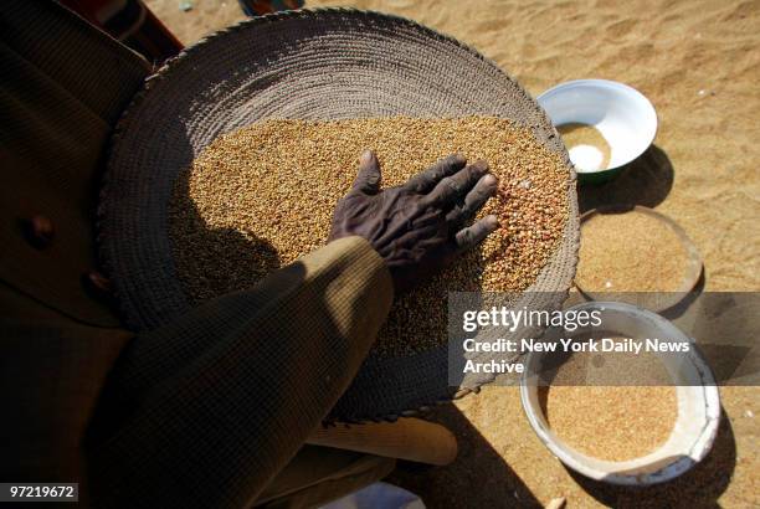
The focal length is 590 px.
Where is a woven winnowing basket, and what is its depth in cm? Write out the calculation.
Pixel: (303, 91)
Endpoints: (109, 162), (560, 143)
Size in the image = sqrt((560 - 109)^2 + (162 - 143)^2) = 451 px
Physical size: about 49.6 cm
Depth = focal length * physical size / size in the image = 590 * 49.6 / 451 = 64.9 cm
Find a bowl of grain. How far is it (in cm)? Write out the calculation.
Pixel: (622, 409)
Endpoints: (523, 379), (717, 423)
Size in the image = sqrt((717 - 523)^2 + (423 - 379)^2) = 199 px
Physical size: about 26.0 cm
Depth = focal length * physical size / size in the image = 590 * 26.0 / 199 = 77.1 cm
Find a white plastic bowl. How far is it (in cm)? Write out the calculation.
Pixel: (687, 396)
Endpoints: (520, 386), (719, 416)
Size in the image = sqrt((719 - 520)^2 + (416 - 386)^2) = 201 px
Physical size: about 25.1 cm
Depth = focal length * physical size / size in the image = 590 * 25.1 / 201 = 73.7 cm
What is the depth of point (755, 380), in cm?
82.7
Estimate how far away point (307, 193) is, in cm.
62.6
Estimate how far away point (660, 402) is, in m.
0.780
